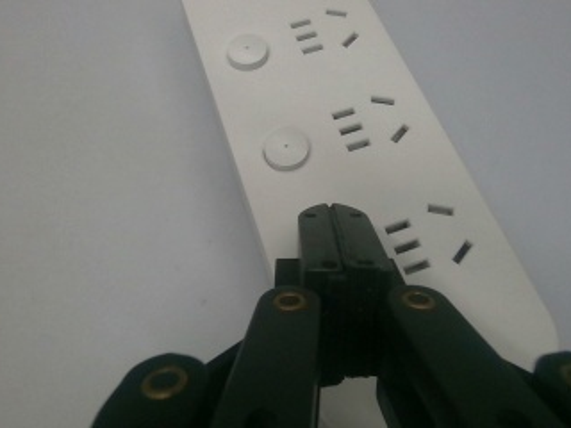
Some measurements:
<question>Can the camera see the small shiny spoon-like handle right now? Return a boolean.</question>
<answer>false</answer>
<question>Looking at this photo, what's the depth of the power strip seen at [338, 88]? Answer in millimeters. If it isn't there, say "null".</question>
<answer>~131 millimeters</answer>
